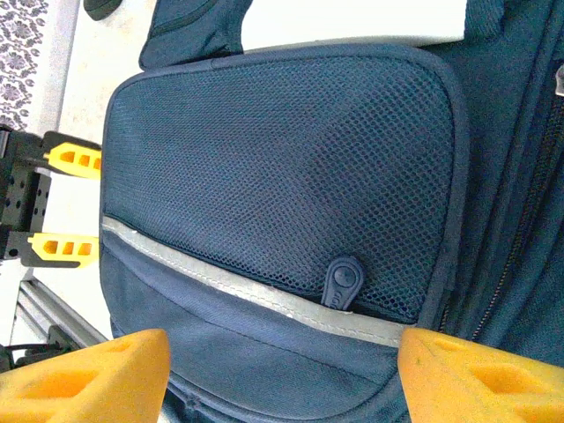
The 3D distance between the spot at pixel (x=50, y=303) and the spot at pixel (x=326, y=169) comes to 25.3 inches.
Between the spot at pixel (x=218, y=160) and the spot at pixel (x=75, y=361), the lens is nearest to the spot at pixel (x=75, y=361).
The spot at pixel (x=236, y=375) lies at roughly 6.3 inches from the camera.
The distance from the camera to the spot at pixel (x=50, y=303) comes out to 23.3 inches.
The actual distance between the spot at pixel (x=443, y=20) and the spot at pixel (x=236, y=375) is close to 6.7 inches.
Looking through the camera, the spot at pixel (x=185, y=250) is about 6.9 inches away.
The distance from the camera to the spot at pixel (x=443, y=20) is 4.9 inches.
